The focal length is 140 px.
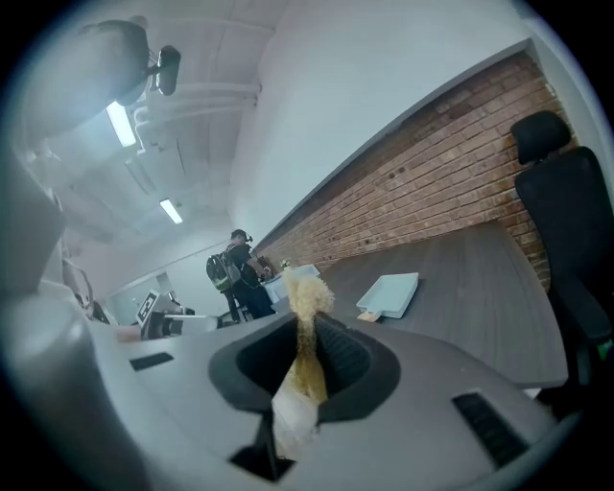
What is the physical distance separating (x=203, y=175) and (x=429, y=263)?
345.3 centimetres

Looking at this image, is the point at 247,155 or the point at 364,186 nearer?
the point at 364,186

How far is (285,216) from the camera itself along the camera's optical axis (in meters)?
1.70

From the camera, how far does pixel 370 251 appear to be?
1116 millimetres

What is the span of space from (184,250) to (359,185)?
14.962 ft

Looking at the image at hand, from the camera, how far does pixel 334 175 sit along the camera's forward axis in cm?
107.6

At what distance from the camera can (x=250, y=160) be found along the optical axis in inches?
73.63

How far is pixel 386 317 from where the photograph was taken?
0.37 m

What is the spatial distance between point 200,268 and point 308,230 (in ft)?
12.08

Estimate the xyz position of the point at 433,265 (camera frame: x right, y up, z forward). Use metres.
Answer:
(0.517, -0.094, 0.471)

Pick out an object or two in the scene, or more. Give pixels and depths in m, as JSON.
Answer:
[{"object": "yellow sponge", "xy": [309, 298], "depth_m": 0.107}]

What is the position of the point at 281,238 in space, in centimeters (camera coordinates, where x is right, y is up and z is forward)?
(-37.9, 5.7, 229.8)

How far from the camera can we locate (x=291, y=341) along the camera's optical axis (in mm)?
97

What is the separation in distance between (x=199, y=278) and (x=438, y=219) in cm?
487.2

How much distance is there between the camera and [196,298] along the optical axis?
3379mm

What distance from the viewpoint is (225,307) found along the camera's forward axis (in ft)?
11.97

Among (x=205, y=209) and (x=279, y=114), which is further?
(x=205, y=209)

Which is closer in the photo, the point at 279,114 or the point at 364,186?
the point at 364,186
